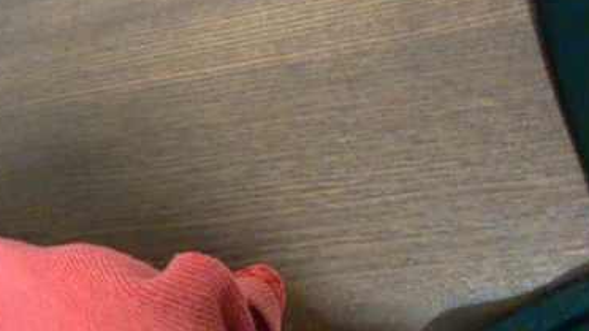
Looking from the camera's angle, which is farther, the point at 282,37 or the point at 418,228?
the point at 282,37

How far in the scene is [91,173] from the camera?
246mm

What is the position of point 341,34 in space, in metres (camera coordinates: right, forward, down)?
(0.021, 0.252, -0.062)

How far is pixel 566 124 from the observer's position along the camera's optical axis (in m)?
0.24

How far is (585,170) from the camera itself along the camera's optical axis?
234 mm

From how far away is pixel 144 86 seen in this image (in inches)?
9.97

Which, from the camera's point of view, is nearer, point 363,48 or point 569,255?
point 569,255

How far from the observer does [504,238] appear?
0.23 metres

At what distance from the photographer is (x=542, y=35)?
0.808 ft

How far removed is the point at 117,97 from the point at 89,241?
0.07m

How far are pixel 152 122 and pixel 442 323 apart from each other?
161 mm

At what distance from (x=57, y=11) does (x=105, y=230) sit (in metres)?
0.12

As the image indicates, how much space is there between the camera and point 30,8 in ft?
0.87

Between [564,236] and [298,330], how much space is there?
4.66 inches

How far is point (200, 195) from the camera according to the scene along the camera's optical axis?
24.2 cm

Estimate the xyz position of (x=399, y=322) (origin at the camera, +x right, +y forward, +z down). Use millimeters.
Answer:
(45, 227, 68)

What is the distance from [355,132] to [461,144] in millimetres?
46

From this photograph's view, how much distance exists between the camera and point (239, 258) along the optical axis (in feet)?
0.77

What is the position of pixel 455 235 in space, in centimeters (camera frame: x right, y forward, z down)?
(6.8, 23.2, 3.0)

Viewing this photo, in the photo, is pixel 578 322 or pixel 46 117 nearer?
pixel 578 322

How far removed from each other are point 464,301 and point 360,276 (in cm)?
4.4
